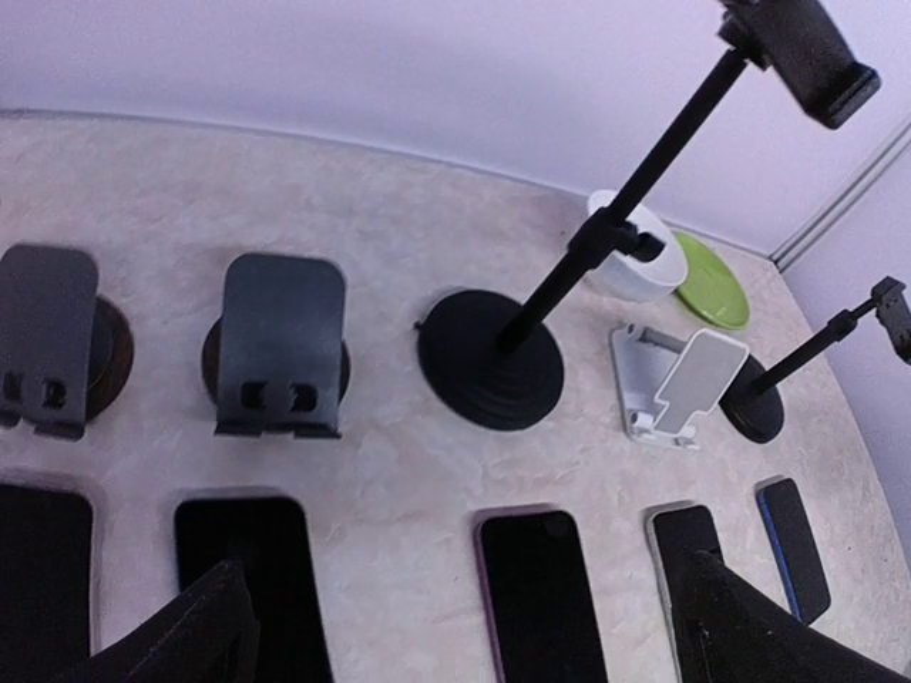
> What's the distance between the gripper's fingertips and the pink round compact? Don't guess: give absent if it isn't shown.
absent
